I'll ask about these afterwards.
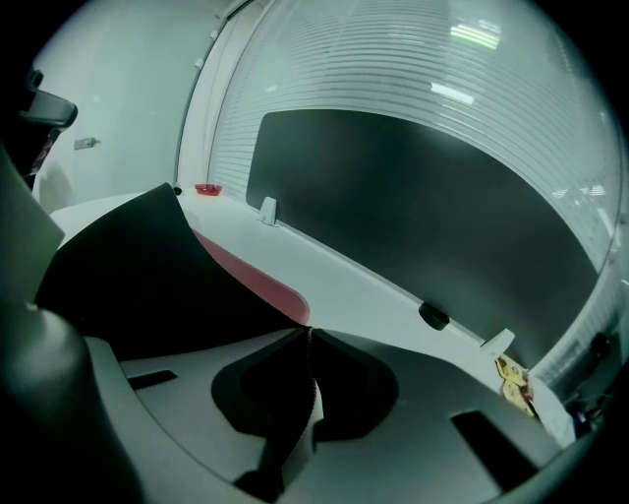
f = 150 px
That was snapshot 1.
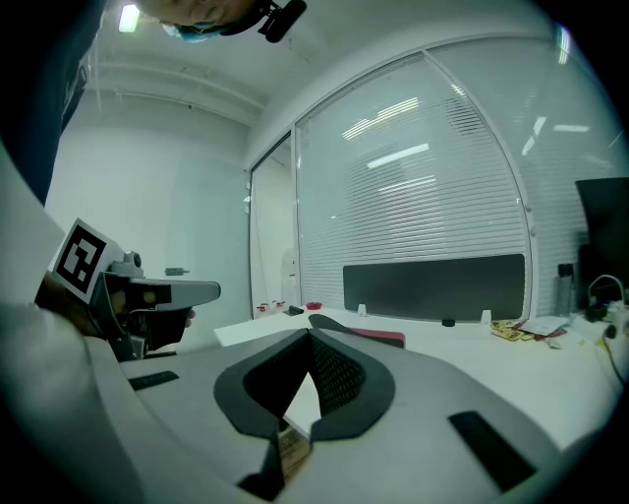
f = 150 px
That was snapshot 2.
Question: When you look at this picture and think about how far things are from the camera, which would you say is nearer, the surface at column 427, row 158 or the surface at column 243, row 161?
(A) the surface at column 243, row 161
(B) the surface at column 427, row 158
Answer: B

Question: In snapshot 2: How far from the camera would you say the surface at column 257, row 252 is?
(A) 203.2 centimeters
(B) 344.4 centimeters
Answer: A

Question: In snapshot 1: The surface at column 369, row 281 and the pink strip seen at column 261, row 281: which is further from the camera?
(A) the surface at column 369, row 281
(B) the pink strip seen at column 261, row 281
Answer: A

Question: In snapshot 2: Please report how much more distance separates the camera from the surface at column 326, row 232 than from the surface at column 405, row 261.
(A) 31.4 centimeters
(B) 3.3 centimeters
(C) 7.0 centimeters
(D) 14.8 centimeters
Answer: A

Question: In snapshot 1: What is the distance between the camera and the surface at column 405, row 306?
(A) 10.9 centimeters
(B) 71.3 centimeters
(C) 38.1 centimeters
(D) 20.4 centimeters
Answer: D

